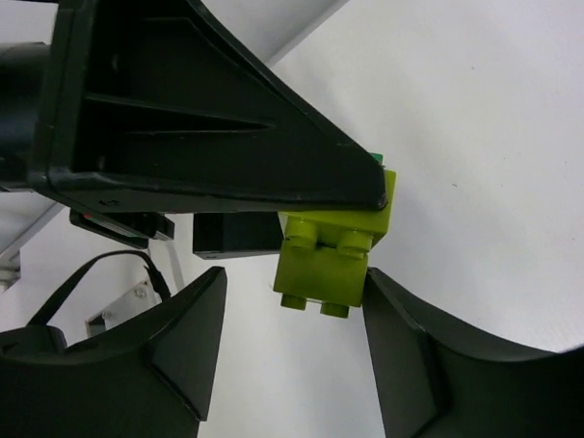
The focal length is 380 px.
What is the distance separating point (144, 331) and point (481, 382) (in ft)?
0.22

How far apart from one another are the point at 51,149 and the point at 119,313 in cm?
41.3

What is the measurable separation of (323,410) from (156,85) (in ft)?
0.95

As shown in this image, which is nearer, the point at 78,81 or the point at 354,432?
the point at 78,81

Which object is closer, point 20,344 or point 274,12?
point 20,344

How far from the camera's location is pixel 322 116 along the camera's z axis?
0.10 metres

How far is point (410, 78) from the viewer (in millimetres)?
343

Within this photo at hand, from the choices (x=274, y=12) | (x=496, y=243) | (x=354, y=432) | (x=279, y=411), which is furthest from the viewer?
(x=274, y=12)

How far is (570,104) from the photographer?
10.65 inches

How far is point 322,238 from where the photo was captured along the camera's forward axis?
0.12m

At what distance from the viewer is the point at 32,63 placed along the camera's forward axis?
131mm

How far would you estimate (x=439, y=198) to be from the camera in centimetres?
30.3

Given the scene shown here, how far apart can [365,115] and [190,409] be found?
12.42 inches

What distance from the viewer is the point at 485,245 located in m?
0.28

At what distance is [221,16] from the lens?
0.47 meters

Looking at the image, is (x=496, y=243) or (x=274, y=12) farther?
(x=274, y=12)

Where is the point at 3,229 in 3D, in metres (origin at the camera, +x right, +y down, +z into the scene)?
(-0.493, 0.018, 0.651)

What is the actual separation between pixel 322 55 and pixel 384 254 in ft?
0.75

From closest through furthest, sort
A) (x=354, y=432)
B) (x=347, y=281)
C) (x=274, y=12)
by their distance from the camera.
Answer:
1. (x=347, y=281)
2. (x=354, y=432)
3. (x=274, y=12)

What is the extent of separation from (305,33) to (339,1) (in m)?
0.05

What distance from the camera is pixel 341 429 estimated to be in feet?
0.98

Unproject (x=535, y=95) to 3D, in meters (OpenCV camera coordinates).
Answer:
(0.187, -0.095, 0.284)

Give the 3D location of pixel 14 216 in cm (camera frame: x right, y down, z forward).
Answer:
(-46.3, -0.5, 63.7)
